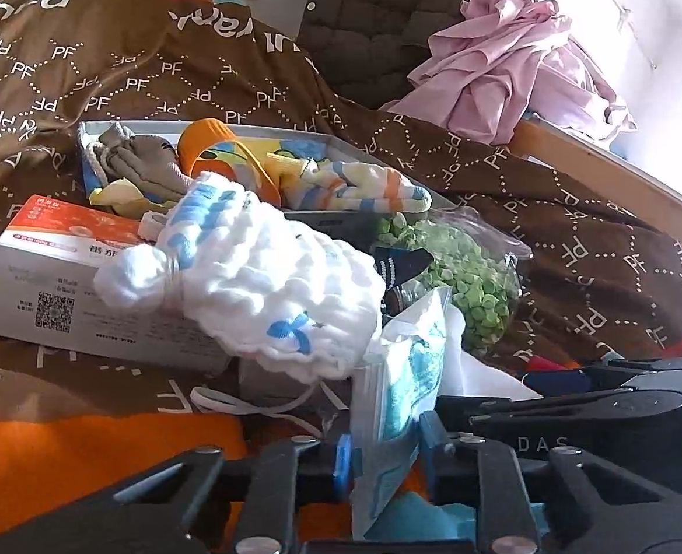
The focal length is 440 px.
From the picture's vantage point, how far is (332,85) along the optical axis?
895 millimetres

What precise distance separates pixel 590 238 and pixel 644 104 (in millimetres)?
2900

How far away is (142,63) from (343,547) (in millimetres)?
646

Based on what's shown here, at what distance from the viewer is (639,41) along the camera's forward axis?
2015 mm

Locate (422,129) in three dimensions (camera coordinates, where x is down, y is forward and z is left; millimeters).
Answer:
(-234, 651, -122)

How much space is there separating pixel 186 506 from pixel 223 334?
0.103 m

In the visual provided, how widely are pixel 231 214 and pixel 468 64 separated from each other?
61.7 centimetres

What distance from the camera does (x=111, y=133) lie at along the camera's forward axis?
287 mm

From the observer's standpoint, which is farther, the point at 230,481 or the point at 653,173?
the point at 653,173

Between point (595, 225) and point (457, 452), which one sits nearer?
point (457, 452)

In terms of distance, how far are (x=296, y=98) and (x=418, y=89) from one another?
203 millimetres

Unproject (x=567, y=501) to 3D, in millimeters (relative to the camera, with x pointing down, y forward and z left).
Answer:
(43, 67, -43)

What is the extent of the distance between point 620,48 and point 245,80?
2500mm

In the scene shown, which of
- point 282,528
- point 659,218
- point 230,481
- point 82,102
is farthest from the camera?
point 659,218

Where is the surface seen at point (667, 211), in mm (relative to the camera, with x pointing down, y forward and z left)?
(-106, 488, -457)

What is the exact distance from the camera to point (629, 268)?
400 millimetres

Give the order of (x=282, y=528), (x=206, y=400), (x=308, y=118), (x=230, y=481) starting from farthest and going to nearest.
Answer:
1. (x=308, y=118)
2. (x=206, y=400)
3. (x=230, y=481)
4. (x=282, y=528)

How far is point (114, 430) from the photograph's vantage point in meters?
0.132

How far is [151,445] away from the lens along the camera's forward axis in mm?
135

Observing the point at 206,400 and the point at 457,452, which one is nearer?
the point at 457,452

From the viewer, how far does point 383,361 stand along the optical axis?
0.128 metres

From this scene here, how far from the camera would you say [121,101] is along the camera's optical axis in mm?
487

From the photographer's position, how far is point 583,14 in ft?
5.497
